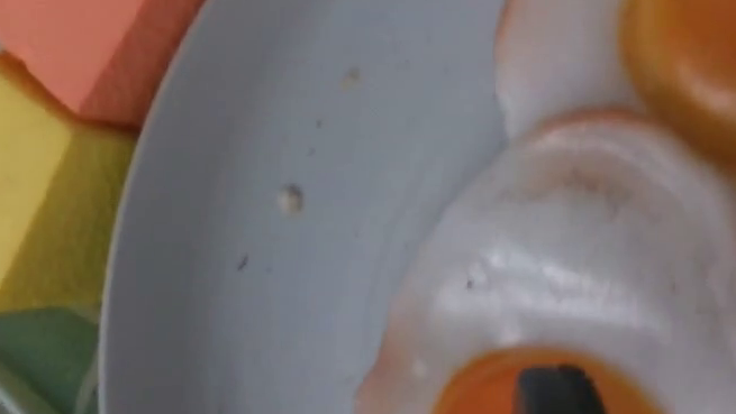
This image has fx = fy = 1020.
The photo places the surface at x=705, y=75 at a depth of 14.2 centimeters.
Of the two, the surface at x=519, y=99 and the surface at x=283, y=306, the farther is the surface at x=283, y=306.
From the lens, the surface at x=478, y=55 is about 17.3 centimeters away.
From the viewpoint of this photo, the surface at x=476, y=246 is 15.6 centimeters away.
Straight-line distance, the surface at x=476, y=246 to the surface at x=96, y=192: 7.2 centimeters.
